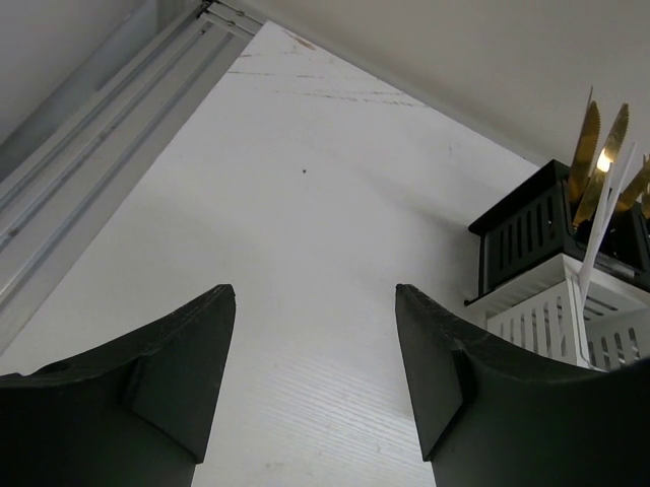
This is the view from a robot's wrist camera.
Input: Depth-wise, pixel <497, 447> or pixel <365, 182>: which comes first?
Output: Pixel <497, 447>
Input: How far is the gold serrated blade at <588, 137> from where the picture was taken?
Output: ~333 mm
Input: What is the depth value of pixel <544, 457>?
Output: ~53 mm
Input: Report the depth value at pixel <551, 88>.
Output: ~526 mm
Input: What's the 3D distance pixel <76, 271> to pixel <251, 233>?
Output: ~143 mm
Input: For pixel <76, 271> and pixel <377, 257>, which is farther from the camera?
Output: Pixel <377, 257>
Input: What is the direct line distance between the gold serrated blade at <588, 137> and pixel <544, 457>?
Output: ~361 mm
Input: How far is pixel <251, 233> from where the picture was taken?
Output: ~371 mm
